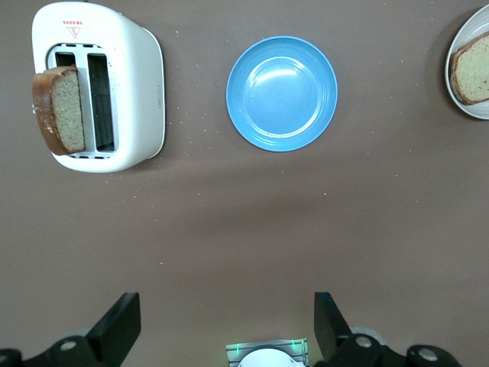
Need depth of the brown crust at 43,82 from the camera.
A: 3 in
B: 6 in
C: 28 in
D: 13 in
D
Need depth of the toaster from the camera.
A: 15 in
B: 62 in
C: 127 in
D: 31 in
A
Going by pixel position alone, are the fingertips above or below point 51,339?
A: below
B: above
B
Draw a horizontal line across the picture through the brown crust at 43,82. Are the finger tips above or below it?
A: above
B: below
B
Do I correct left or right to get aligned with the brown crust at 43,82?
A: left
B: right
A
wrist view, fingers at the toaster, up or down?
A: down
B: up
B
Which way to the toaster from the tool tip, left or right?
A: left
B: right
A
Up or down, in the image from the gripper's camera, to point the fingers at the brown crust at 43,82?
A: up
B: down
A
